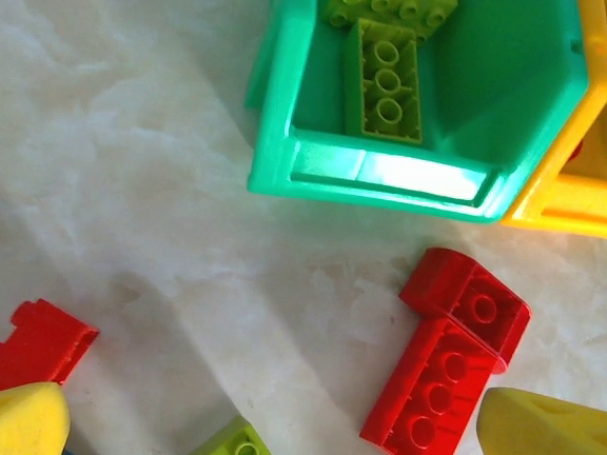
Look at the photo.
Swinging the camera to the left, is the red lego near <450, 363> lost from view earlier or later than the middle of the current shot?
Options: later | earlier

earlier

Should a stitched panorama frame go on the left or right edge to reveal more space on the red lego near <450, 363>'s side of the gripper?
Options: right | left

right

